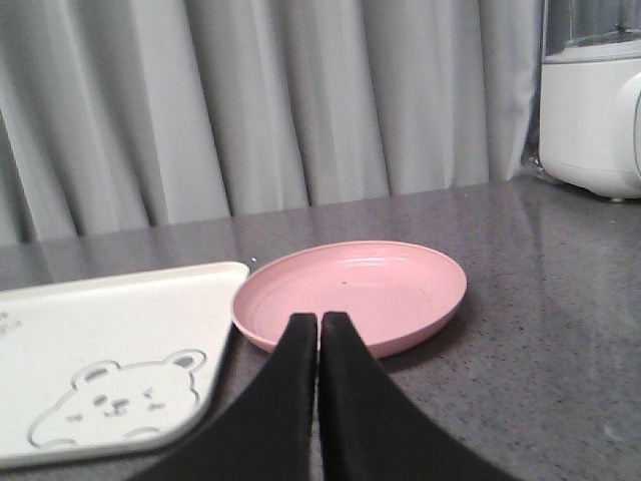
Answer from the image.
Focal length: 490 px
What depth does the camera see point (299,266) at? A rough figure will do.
0.51 meters
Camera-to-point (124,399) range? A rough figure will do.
0.35 meters
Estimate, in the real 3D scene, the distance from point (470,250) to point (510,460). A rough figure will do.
0.30 meters
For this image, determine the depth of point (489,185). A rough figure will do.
0.76 meters
